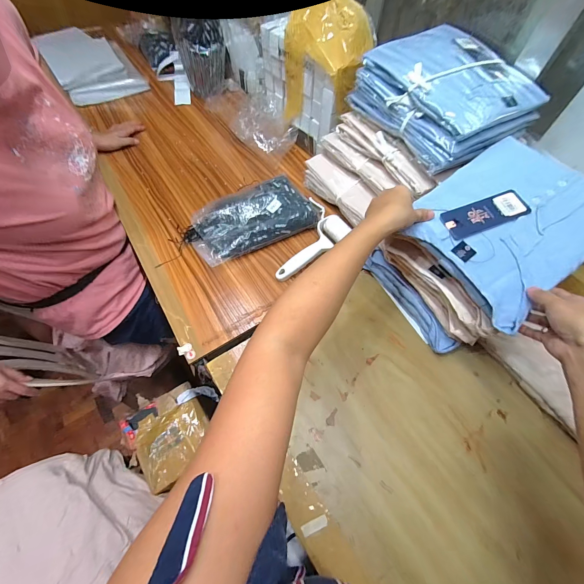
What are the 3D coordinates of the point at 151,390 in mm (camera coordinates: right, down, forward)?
(-598, 421, 1185)

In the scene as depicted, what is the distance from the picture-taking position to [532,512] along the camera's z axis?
371 mm

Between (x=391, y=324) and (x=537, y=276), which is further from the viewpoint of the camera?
(x=391, y=324)

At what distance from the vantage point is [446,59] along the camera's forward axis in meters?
0.478

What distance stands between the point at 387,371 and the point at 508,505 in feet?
0.731

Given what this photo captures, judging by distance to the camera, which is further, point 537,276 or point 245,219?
point 245,219

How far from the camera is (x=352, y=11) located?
0.563 m

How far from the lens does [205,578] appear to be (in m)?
0.127

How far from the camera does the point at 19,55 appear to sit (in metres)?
0.429

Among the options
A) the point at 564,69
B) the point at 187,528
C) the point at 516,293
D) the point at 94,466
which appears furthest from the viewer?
the point at 94,466

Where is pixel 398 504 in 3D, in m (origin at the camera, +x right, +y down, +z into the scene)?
(0.143, 0.286, 0.374)

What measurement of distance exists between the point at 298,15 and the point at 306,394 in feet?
2.504

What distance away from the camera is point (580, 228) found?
378 millimetres

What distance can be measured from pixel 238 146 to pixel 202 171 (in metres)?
0.138

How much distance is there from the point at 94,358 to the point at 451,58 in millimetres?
1172

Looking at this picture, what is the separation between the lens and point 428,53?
48.2 cm

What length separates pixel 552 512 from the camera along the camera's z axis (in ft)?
1.215

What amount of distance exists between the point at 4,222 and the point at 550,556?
2.924ft

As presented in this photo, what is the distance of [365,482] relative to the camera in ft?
1.269

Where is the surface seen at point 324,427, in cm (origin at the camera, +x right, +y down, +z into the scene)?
(4.8, 20.3, 41.6)

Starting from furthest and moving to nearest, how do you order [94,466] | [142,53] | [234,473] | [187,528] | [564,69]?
[142,53] → [94,466] → [564,69] → [234,473] → [187,528]

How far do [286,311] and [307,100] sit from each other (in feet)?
2.079

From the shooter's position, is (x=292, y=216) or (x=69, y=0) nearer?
(x=292, y=216)
